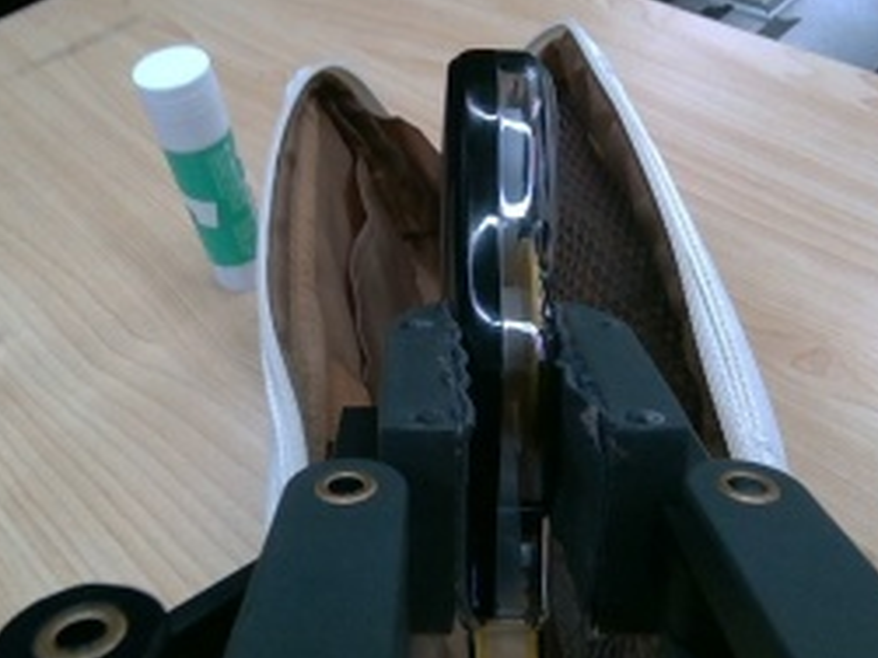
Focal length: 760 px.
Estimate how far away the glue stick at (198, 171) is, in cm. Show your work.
True span ≈ 2.2 cm
Edge pixels: (177, 180), (236, 156)
Span in the image = √((236 − 177)² + (180 − 156)²) = 64 px
Distance = focal length × true span ÷ span in the image = 760 × 2.2 ÷ 64 = 26.1 cm
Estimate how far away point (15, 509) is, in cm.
25.4
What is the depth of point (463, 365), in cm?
8.9
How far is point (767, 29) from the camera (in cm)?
163.0
